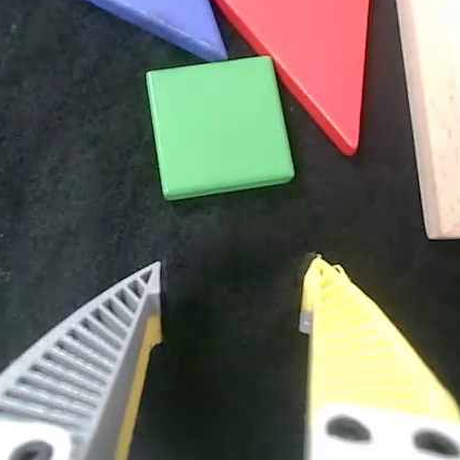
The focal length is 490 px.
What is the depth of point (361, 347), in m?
0.096
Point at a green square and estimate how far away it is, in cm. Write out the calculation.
Position in the image: (221, 136)
Edge pixels: (154, 136), (282, 118)
Size in the image = sqrt((282 - 154)**2 + (136 - 118)**2) = 129 px
Physical size ~ 3.5 cm
Distance from the camera = focal length * physical size / size in the image = 490 * 3.5 / 129 = 13.3 cm
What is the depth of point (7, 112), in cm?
14.5
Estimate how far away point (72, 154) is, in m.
0.143
